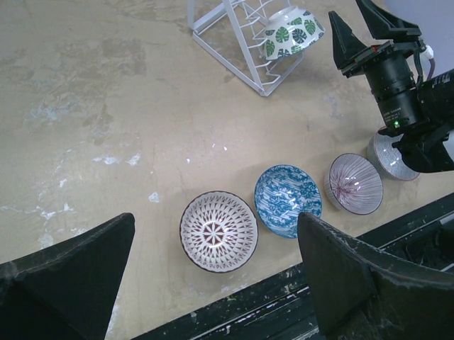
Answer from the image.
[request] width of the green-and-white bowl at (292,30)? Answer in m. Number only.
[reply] 0.096
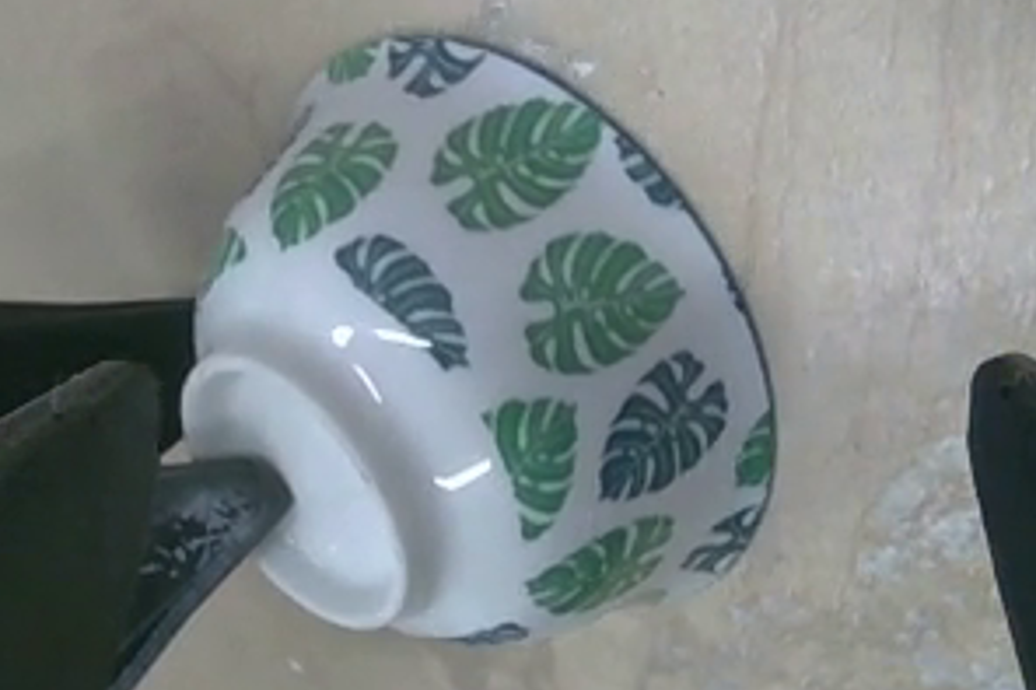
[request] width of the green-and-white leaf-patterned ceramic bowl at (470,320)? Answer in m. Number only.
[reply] 0.098
